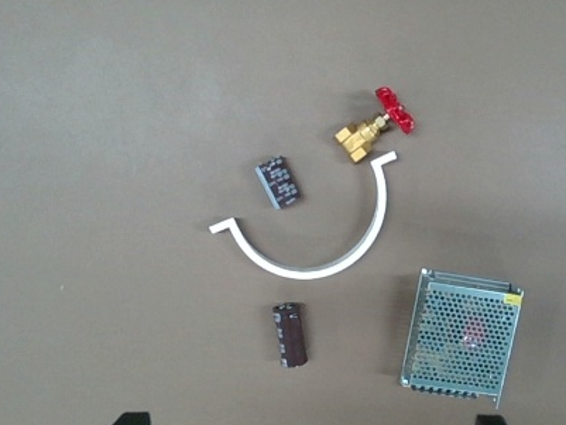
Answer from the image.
1. Under 9 inches from the camera, point (256, 239)? (Y/N)
N
2. Depth to point (201, 287), please.
22.8 inches
3. Please give distance of point (50, 380) from point (203, 349).
6.5 inches
4. depth from camera for point (50, 380)
23.5 inches
